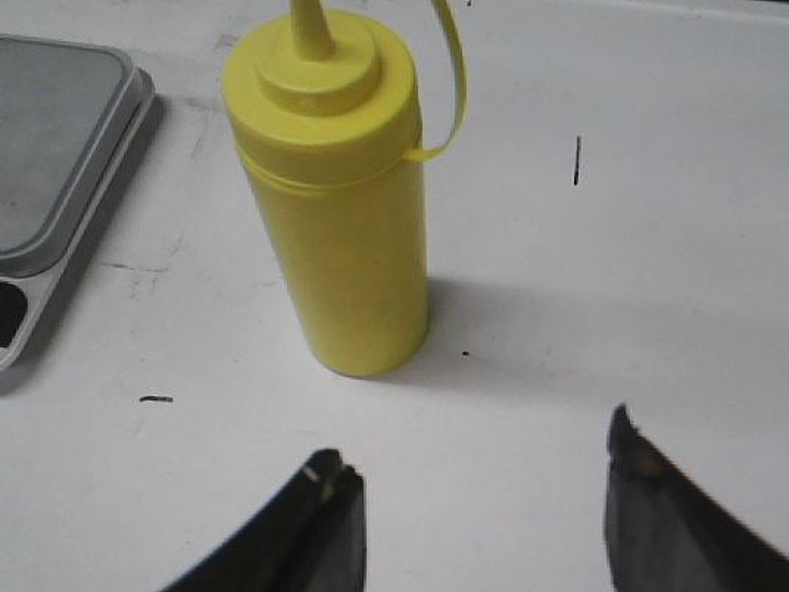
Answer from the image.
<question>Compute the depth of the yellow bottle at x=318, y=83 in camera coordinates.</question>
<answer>8.5 inches from the camera.</answer>
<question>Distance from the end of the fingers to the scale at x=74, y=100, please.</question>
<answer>14.6 inches, roughly.</answer>
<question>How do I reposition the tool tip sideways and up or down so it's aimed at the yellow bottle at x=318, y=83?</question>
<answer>Slide 1.9 inches to the left and 2.2 inches up.</answer>
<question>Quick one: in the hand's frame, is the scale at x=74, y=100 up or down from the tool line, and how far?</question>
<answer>The TCP, moving up or down in the gripper frame to center on the scale at x=74, y=100, needs to go 1.3 inches up.</answer>
